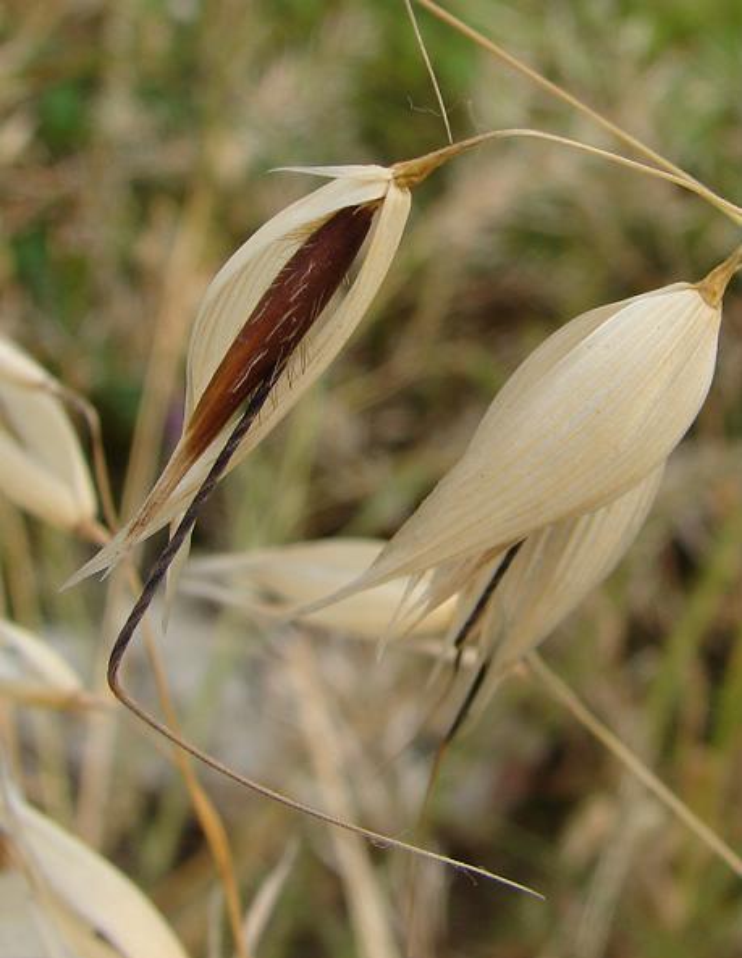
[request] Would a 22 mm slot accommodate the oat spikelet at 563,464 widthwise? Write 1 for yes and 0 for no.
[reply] 1
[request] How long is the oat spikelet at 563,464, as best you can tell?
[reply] Looks like 24 mm.
